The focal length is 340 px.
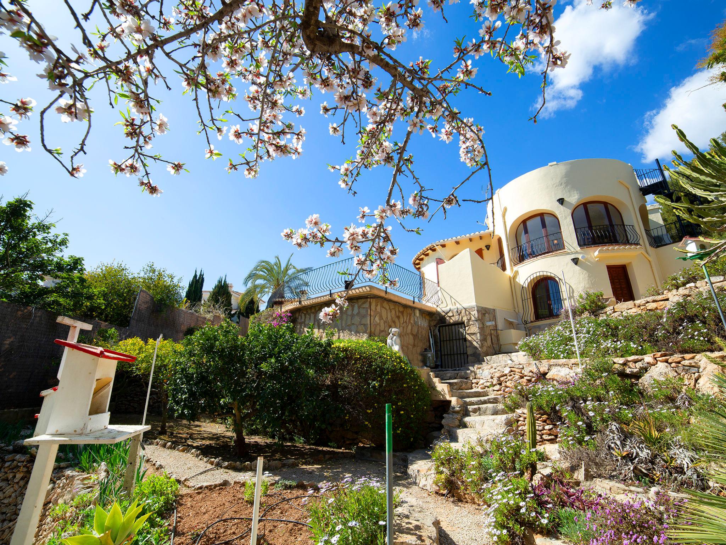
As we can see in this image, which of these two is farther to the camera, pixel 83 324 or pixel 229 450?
pixel 229 450

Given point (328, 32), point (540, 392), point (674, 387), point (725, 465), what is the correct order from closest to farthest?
point (725, 465) → point (328, 32) → point (674, 387) → point (540, 392)

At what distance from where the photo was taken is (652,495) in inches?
112

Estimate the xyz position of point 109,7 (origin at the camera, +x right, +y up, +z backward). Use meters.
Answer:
(-1.67, 1.75, -2.25)

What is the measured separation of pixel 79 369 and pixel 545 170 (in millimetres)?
14355

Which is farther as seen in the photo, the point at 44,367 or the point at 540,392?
the point at 44,367

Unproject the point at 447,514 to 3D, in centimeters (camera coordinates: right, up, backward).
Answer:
(94, -270, -381)

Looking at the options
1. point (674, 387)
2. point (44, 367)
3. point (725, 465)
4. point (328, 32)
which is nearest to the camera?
point (725, 465)

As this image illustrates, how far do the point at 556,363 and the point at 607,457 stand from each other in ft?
10.3

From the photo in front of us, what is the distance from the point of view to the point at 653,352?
617cm

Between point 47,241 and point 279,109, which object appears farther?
point 47,241

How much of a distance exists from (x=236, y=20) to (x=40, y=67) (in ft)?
6.88

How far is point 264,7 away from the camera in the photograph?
3047 millimetres

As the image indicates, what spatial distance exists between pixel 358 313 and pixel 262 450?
3.76m

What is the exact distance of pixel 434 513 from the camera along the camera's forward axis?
3.78m

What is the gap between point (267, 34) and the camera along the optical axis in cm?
346

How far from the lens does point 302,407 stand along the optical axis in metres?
5.39

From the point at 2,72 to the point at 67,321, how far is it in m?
1.88

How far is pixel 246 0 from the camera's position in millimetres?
2867

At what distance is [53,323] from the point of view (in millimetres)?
8289

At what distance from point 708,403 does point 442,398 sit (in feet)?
13.6

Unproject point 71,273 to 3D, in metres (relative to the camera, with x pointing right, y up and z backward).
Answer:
(-8.01, -0.01, -9.38)

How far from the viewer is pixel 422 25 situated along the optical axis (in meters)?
3.15
